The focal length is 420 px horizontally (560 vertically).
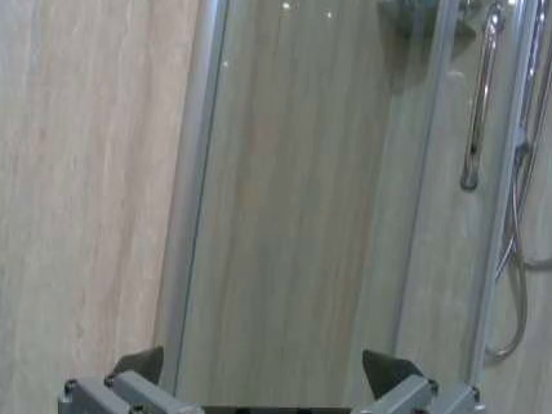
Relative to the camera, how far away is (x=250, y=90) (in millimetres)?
656

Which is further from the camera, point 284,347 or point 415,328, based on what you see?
point 284,347

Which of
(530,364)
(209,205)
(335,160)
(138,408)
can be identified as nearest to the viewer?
(138,408)

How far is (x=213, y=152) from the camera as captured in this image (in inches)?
26.91

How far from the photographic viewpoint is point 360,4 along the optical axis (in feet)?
1.872

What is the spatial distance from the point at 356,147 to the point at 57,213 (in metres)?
0.399

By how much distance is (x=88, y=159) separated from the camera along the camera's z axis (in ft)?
1.850

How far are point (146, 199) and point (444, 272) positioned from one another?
1.408ft

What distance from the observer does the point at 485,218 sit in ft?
1.597

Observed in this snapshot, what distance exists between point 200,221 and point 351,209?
257mm

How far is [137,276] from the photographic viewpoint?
65.6cm

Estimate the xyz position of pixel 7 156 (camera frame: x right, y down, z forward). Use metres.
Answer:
(-0.322, -0.045, 0.482)

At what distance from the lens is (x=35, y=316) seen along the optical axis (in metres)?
0.533

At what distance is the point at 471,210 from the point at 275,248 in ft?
0.826

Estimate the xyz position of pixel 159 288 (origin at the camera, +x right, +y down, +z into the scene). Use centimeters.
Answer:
(-19.5, 10.2, 69.1)

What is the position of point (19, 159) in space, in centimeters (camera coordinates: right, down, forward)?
(-31.2, -4.4, 49.3)

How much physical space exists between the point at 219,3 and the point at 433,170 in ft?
1.286

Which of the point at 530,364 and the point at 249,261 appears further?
the point at 530,364

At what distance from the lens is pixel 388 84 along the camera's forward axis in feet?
1.768

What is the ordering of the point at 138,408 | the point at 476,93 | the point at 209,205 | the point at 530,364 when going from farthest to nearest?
the point at 530,364, the point at 209,205, the point at 476,93, the point at 138,408

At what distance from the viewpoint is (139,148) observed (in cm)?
63.0

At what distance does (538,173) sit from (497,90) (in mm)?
789

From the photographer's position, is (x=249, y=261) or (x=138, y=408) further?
(x=249, y=261)
